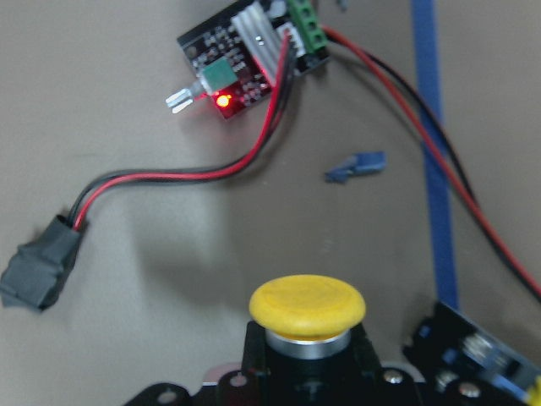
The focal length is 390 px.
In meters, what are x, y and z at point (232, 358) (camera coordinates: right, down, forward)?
(-0.018, 0.068, 0.174)

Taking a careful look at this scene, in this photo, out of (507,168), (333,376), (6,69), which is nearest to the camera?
(333,376)

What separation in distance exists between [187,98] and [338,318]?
0.313 feet

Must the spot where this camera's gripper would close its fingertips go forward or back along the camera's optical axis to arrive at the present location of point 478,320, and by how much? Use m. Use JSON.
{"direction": "forward", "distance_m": 0.020}

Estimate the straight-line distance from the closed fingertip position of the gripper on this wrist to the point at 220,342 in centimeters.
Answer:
3.8

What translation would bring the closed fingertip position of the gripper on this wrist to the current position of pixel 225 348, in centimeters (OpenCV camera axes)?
(-3.3, 0.6, 1.3)

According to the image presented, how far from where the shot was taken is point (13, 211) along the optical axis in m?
0.159

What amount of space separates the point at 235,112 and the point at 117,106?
1.85 inches

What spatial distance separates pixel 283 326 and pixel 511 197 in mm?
124

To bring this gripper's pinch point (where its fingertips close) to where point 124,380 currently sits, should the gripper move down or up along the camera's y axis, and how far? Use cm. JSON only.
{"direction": "down", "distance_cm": 1.9}

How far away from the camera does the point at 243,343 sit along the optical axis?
0.568ft

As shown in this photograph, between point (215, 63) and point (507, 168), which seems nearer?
point (215, 63)

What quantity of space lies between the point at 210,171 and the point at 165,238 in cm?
3.4

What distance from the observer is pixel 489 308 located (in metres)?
0.180

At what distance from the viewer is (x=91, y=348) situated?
16.8 centimetres

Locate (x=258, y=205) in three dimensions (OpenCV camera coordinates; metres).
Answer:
(-0.006, 0.000, 0.166)

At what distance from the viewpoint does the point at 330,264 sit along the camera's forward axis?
172 millimetres

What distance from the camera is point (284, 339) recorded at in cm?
12.3

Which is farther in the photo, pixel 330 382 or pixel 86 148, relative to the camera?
pixel 86 148

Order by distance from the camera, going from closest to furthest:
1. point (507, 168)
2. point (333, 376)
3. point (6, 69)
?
point (333, 376) → point (6, 69) → point (507, 168)

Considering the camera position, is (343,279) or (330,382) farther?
(343,279)

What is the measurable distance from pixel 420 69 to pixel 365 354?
0.380 ft

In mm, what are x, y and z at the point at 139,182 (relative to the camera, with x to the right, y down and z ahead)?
(-55, -9, 161)

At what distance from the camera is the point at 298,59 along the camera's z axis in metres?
0.153

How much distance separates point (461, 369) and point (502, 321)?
5.0 centimetres

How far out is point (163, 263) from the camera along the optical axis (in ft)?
0.545

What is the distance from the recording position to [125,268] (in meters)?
0.165
